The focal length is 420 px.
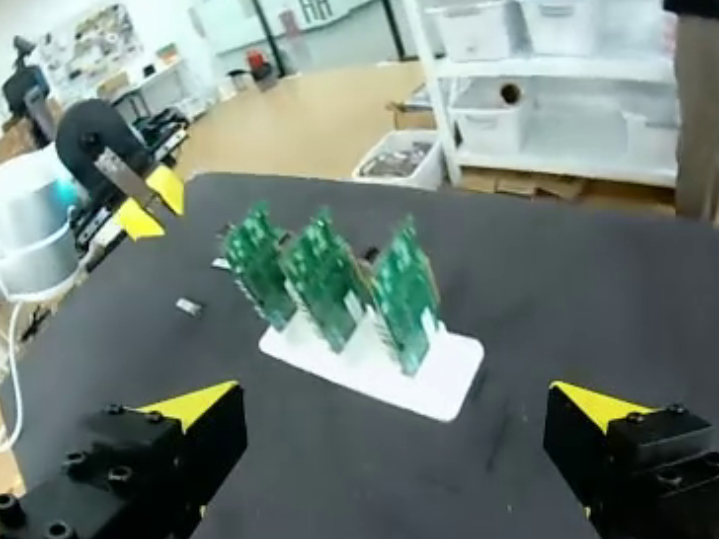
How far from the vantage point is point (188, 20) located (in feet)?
12.086

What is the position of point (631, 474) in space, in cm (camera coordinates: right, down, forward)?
(4.9, 4.0, 5.9)

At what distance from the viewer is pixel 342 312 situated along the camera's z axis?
14.32 inches

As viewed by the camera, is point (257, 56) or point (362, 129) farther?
point (257, 56)

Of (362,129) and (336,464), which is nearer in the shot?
(336,464)

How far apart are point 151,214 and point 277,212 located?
37.5 centimetres

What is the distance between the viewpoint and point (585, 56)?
1111 millimetres

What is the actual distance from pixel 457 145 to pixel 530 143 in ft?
1.060

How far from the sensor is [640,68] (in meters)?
0.988

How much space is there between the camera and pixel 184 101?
378.9 centimetres

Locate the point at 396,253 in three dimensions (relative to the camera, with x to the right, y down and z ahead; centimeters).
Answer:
(2.4, -1.0, 27.4)

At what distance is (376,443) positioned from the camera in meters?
0.326

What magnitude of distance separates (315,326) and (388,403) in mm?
92

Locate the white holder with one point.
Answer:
[392, 374]

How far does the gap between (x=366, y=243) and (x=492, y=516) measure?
34.8cm

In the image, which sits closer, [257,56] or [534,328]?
[534,328]

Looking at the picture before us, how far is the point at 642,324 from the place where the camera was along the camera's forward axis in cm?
30.6

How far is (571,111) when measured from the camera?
1587 mm
